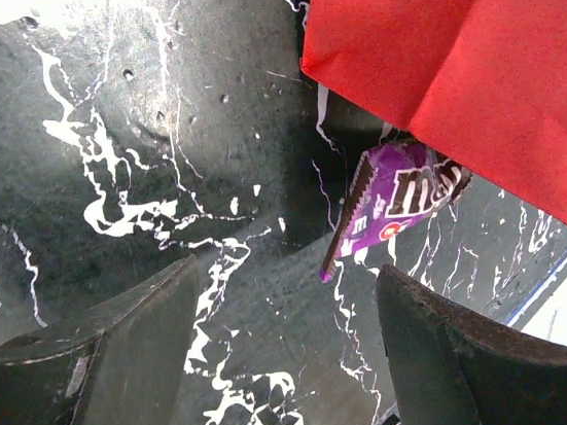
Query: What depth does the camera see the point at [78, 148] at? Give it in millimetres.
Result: 123 mm
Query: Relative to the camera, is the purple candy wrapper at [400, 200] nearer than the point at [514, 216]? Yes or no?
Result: yes
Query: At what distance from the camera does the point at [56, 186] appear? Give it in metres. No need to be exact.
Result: 0.12 m
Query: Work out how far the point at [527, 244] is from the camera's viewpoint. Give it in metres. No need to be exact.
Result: 0.39 m
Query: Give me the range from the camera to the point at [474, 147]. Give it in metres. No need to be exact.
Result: 0.12 m
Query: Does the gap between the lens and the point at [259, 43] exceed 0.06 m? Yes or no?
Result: yes
